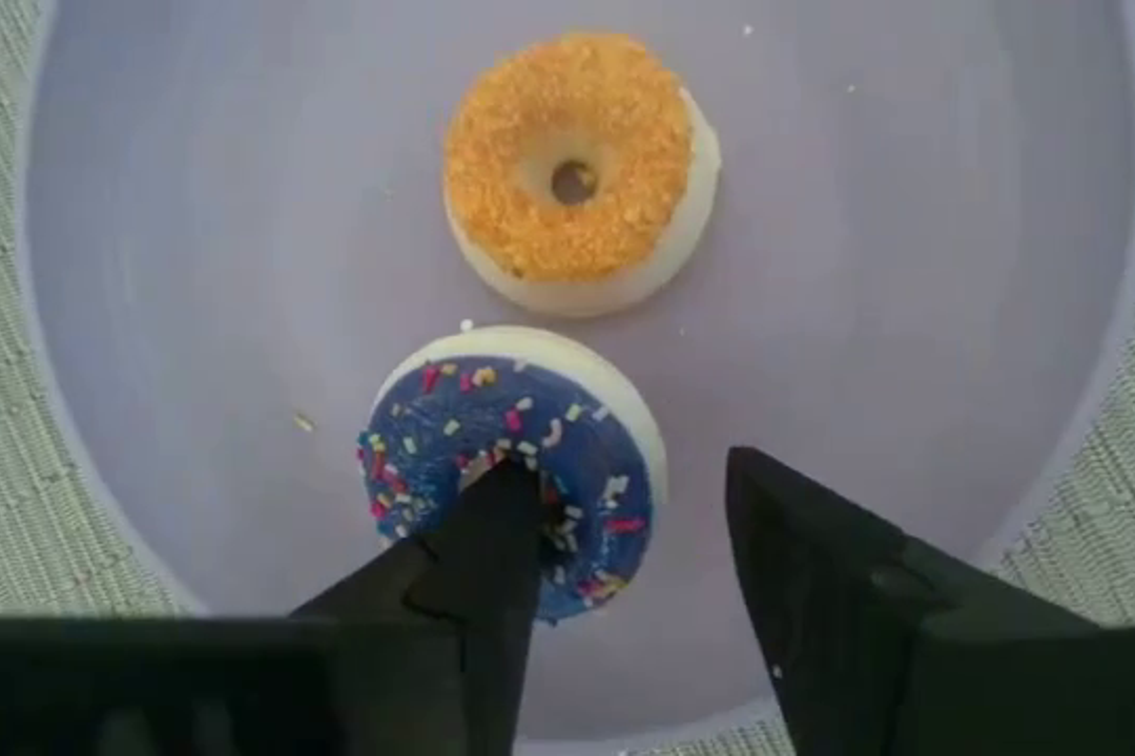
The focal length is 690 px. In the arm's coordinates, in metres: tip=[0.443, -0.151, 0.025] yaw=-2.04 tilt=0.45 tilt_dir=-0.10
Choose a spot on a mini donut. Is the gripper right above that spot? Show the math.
Mini donut: at (583, 108)
Spot straight below the gripper: (625, 494)
Error right in the picture ≈ -0.008 m
Error up in the picture ≈ 0.064 m
Picture right, in the arm's axes = (cos(yaw), sin(yaw)) = (cos(-2.04), sin(-2.04)) = (-0.452, -0.892)
Picture up, in the arm's axes = (-sin(yaw), cos(yaw)) = (0.892, -0.452)
Move = error right × picture right + error up × picture up = -0.008 × (-0.452, -0.892) + 0.064 × (0.892, -0.452) = (0.061, -0.022) m
New position = tip + move = (0.443, -0.151) + (0.061, -0.022) = (0.504, -0.173) m
Length of the move = √(0.061² + (-0.022)²) = 0.065 m
Lined up (within 0.02 m)? 0.065 ≥ 0.02, so no
